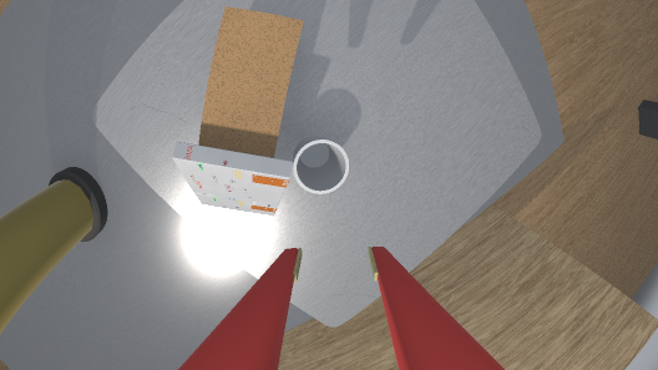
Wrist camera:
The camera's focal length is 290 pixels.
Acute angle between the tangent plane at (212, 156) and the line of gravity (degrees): 53
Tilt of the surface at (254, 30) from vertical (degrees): 90
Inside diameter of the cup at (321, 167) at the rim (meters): 0.04
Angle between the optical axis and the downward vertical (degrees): 22
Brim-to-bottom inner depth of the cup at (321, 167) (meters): 0.05
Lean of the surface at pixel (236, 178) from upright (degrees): 37
